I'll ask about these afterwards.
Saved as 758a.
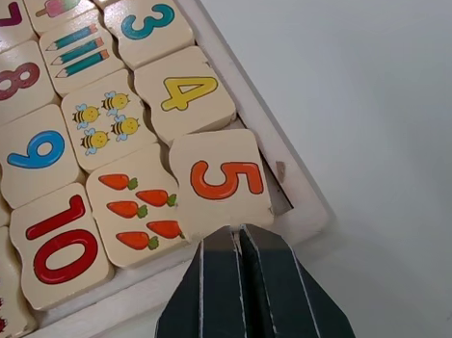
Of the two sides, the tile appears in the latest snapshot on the left.
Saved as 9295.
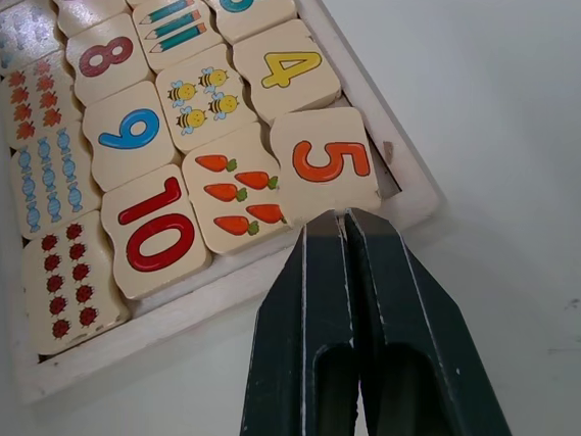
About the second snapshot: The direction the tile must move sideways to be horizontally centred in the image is right.
